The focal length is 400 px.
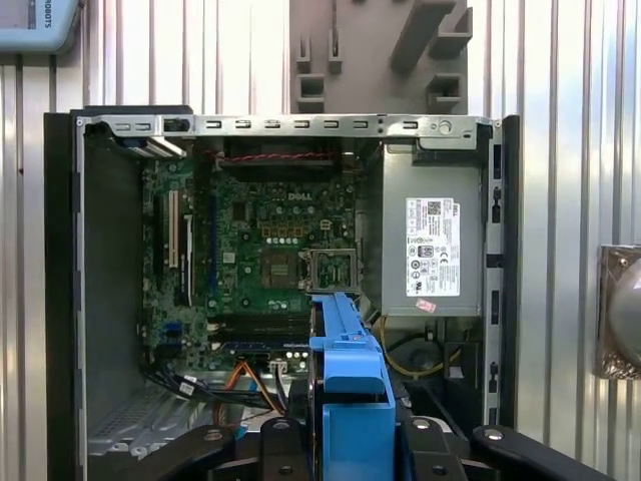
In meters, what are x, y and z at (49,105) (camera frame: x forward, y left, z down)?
(0.471, 0.323, -0.169)

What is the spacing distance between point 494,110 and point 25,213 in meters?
0.577

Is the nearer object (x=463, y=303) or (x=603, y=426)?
(x=463, y=303)

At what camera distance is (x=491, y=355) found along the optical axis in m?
0.306

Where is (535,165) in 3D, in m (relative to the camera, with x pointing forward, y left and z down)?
(0.472, -0.259, -0.096)

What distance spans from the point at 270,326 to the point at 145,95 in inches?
12.24

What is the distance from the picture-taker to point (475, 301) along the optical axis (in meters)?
0.314

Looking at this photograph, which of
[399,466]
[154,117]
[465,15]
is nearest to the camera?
[399,466]

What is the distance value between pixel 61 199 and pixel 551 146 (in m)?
0.511

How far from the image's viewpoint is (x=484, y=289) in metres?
0.310

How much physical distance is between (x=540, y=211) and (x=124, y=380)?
505 mm

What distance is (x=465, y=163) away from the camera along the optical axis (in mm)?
312

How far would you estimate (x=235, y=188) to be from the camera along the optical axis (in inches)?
17.93

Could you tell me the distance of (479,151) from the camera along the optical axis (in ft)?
1.003

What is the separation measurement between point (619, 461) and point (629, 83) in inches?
18.03

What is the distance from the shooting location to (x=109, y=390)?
0.371 m

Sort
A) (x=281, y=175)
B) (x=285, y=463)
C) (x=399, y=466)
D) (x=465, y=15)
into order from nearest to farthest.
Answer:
(x=285, y=463) < (x=399, y=466) < (x=281, y=175) < (x=465, y=15)

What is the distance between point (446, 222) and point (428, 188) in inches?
1.20

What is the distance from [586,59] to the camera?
1.541 feet

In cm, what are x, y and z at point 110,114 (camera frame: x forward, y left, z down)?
(31.2, 16.5, -10.4)

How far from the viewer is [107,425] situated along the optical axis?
1.175 feet

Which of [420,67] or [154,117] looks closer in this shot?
[154,117]

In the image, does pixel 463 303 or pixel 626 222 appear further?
pixel 626 222
